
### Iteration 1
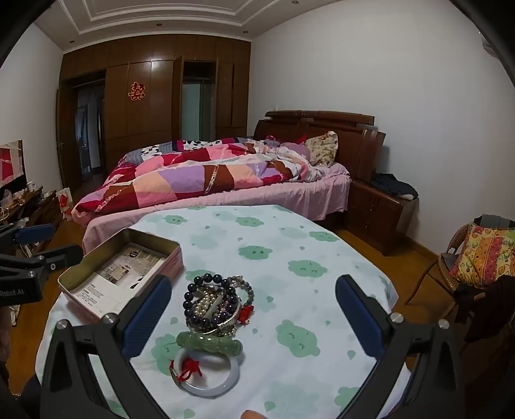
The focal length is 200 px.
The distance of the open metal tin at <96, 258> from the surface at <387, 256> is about 1749 millimeters.
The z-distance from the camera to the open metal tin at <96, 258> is 282 millimeters.
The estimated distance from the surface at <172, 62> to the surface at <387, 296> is 3824 millimeters.
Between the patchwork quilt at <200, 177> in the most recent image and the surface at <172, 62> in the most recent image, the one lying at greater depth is the surface at <172, 62> in the most recent image.
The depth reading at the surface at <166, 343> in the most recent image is 201 millimeters.

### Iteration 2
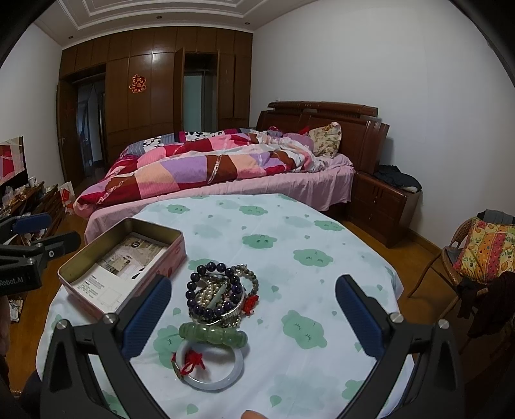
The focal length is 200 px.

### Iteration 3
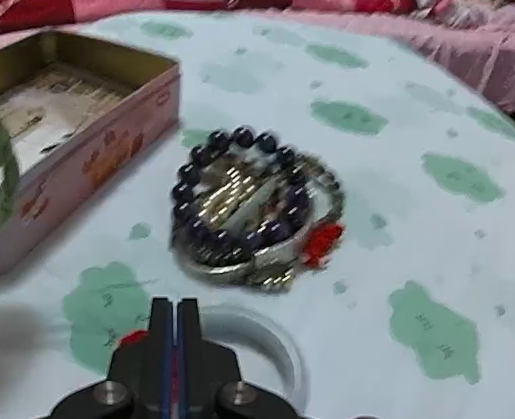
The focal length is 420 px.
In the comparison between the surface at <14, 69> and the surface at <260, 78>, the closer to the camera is the surface at <14, 69>.
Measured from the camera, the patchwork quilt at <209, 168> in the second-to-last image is 1055 millimeters away.
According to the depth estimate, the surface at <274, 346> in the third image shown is 179 millimeters from the camera.
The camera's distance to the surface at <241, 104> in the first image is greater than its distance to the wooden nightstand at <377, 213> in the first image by 1967 millimeters.
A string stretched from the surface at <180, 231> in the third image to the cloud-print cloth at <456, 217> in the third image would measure 186 millimeters.
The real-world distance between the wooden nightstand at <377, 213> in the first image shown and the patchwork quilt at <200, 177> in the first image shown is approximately 1314 millimeters.
